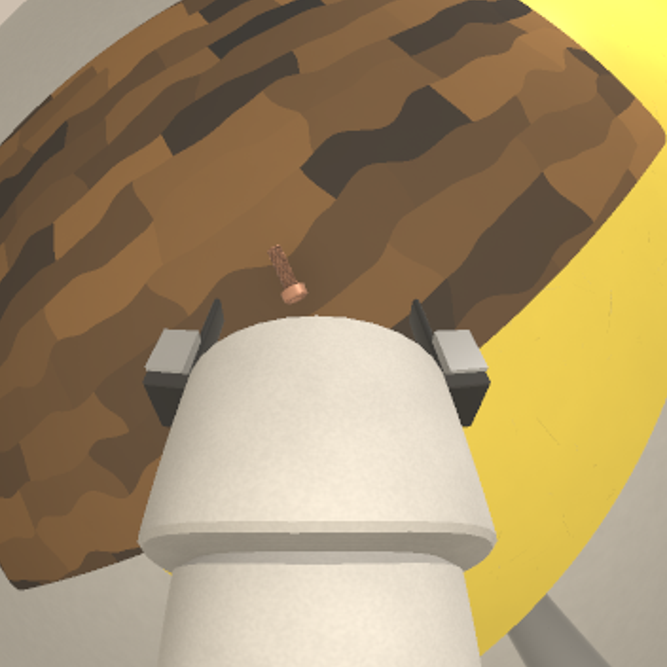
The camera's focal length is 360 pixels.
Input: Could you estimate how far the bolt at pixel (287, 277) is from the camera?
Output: Somewhere near 6.7 inches.
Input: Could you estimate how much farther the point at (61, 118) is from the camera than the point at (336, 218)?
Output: Around 1.2 inches deeper.
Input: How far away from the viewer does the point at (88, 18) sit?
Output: I'd say 45.5 inches.
